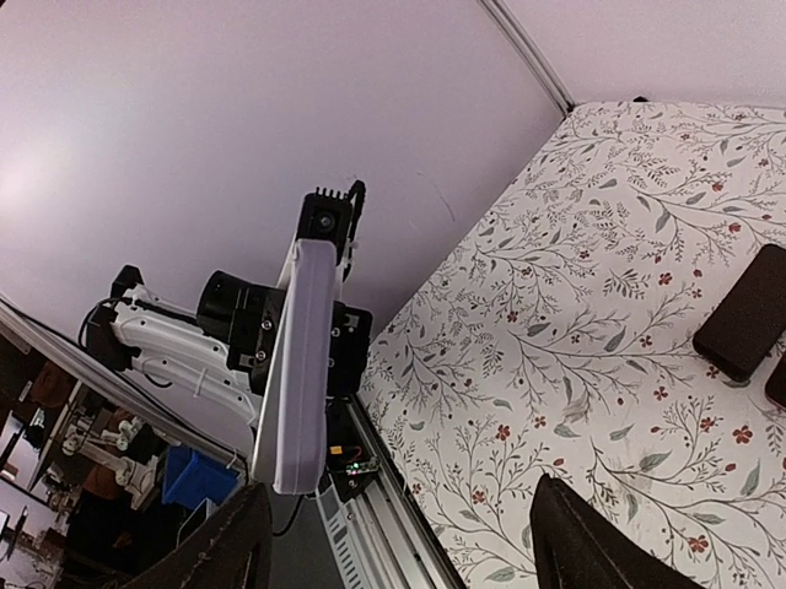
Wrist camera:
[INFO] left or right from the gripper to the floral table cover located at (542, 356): right
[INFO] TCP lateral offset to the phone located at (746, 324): right: 320 mm
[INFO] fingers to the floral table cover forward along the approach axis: 325 mm
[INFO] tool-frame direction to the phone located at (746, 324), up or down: down
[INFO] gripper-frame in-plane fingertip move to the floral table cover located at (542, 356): right: 171 mm and down: 177 mm
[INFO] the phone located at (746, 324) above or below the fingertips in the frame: above
